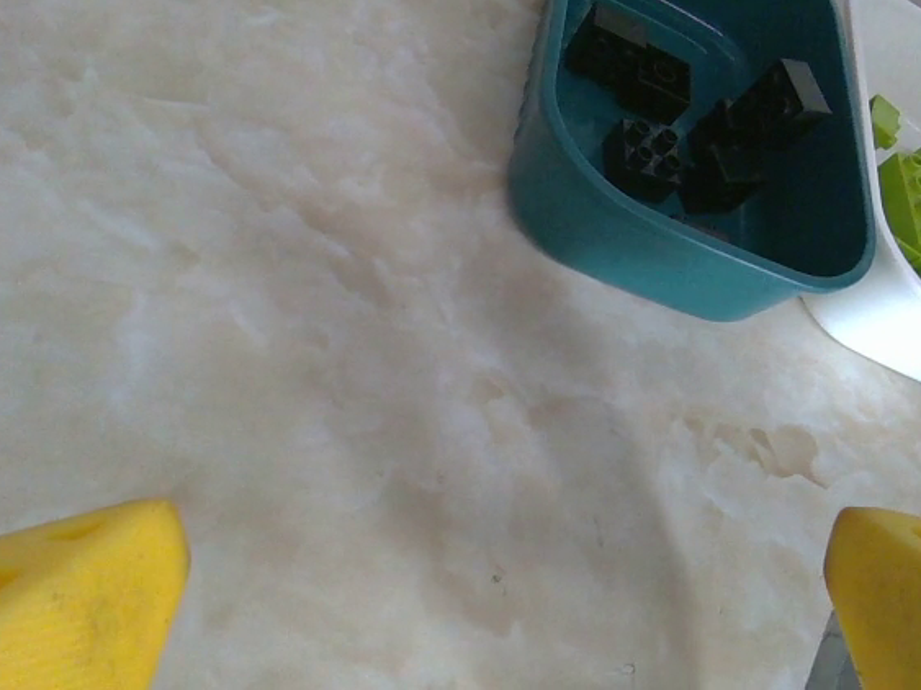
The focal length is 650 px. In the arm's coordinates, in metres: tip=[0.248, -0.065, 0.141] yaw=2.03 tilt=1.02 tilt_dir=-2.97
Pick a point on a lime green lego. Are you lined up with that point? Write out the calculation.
Lime green lego: at (884, 113)
Going straight down, the gripper lands at: (330, 596)
Gap right in the image ≈ 0.293 m
Gap up in the image ≈ 0.280 m
Image right, in the arm's axes = (cos(yaw), sin(yaw)) = (cos(2.03), sin(2.03)) = (-0.443, 0.896)
Image up, in the arm's axes = (-sin(yaw), cos(yaw)) = (-0.896, -0.443)
Move = gap right × image right + gap up × image up = 0.293 × (-0.443, 0.896) + 0.280 × (-0.896, -0.443) = (-0.381, 0.138) m
Target = tip + move = (0.248, -0.065) + (-0.381, 0.138) = (-0.133, 0.073) m
Distance to move = √((-0.381)² + 0.138²) = 0.405 m
Lined up (within 0.02 m)? 0.405 ≥ 0.02, so no
